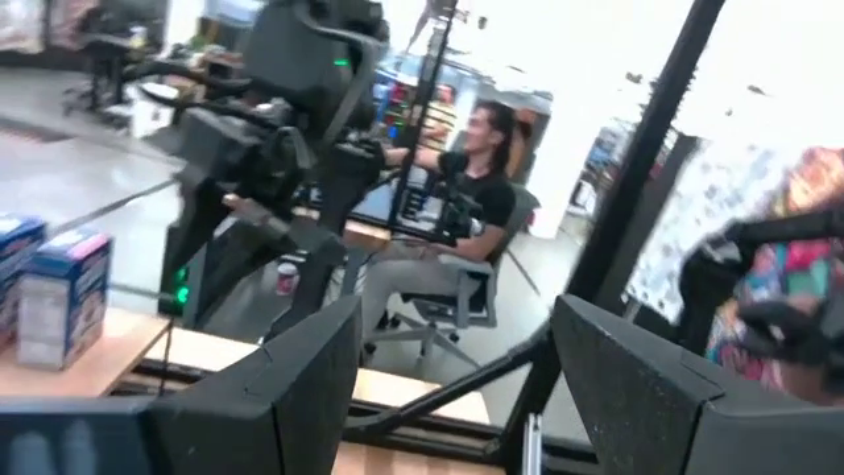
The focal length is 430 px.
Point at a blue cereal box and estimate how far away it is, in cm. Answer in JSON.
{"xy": [66, 271], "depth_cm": 38.9}
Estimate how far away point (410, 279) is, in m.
2.059
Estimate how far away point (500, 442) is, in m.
0.682
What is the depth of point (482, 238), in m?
1.891
